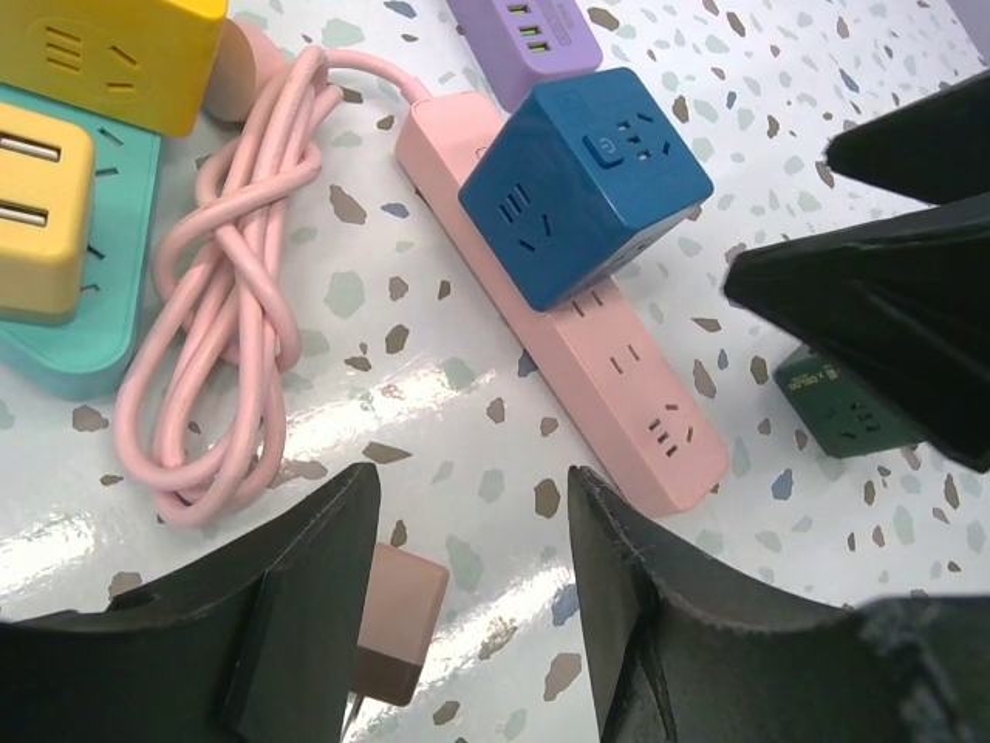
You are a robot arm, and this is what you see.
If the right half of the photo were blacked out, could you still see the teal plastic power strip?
yes
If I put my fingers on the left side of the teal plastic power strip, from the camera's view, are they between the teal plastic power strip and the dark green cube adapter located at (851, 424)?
no
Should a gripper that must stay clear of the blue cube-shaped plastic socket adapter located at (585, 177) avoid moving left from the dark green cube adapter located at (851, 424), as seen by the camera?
yes
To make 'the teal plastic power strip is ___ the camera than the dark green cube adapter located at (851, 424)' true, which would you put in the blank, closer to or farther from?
closer to
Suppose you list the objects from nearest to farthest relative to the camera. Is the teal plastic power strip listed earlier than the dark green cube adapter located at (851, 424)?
yes
